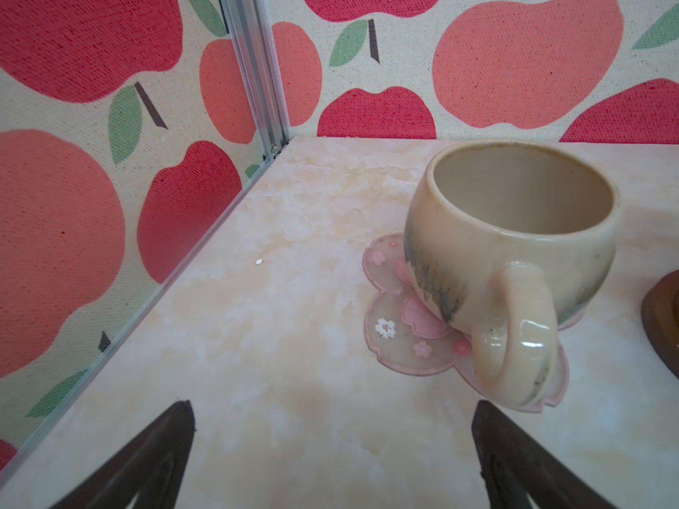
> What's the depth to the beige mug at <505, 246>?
124 millimetres
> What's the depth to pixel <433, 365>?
181 millimetres
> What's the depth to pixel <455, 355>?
184 millimetres
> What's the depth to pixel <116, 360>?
204 millimetres
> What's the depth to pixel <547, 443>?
150 millimetres
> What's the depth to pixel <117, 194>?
258 millimetres
